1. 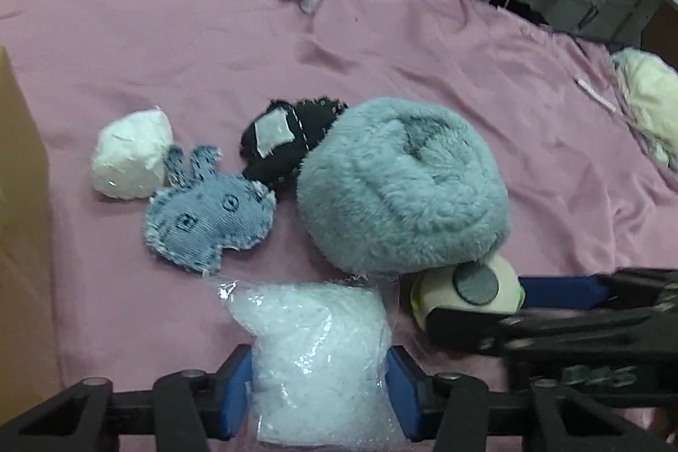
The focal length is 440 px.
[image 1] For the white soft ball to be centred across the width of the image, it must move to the right.
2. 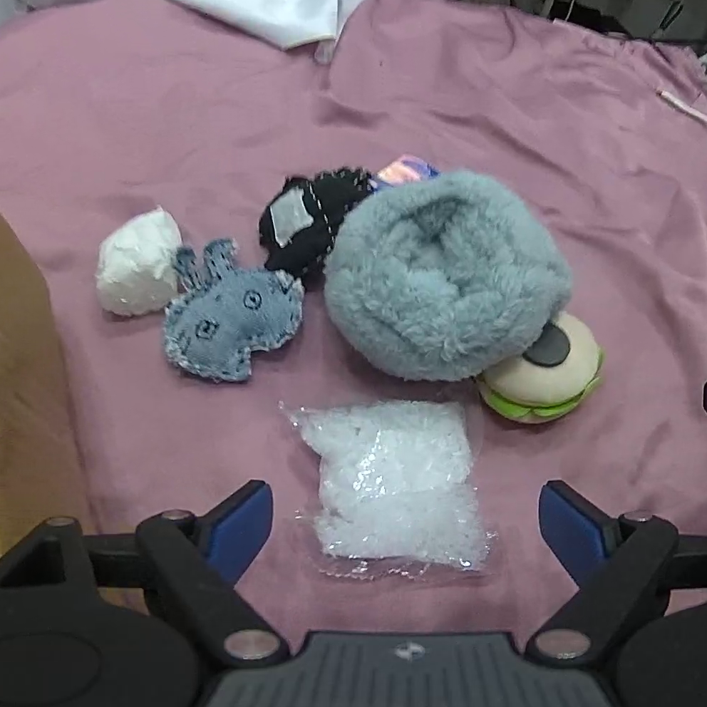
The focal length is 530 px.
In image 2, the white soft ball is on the left.
